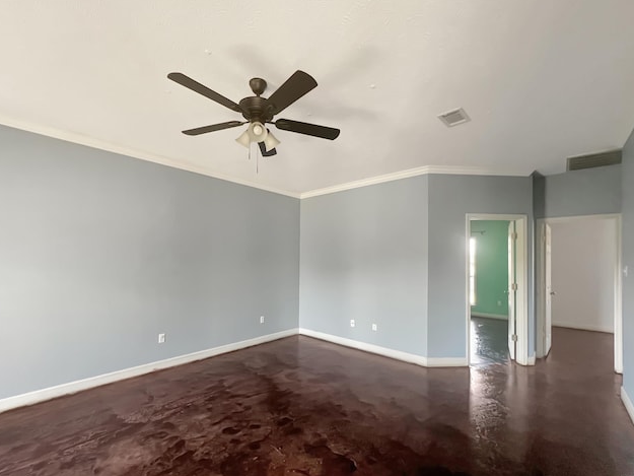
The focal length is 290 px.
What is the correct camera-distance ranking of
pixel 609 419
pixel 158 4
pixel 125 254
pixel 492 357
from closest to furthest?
1. pixel 158 4
2. pixel 609 419
3. pixel 125 254
4. pixel 492 357

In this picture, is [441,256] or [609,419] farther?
[441,256]

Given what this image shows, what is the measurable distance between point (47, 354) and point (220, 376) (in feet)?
5.69

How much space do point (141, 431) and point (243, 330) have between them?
7.46 ft

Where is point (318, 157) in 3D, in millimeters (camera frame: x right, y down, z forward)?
(12, -1031, 3739)

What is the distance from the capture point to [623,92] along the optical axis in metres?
2.17

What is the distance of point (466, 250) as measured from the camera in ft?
13.1

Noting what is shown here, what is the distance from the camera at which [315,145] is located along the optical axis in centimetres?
334

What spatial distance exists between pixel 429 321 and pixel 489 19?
3409mm

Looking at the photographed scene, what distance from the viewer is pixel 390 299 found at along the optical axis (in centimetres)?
438

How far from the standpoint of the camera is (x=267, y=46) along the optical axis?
1780mm

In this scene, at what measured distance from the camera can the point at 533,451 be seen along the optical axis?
2201 millimetres

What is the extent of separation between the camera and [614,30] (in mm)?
1593

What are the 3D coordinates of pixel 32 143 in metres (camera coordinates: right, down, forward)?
(-2.83, -0.94, 2.90)

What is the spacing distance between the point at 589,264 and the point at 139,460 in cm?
808

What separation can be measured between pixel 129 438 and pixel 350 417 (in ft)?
5.96

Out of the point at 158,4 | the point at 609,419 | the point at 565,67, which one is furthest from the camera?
the point at 609,419

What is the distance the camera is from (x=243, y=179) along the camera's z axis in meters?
4.71

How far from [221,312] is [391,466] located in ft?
10.1

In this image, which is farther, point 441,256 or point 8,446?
point 441,256

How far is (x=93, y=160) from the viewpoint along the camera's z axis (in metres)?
3.26

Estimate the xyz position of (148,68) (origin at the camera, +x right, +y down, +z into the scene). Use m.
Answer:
(-1.16, -1.17, 2.00)

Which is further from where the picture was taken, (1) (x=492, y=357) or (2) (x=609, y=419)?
(1) (x=492, y=357)
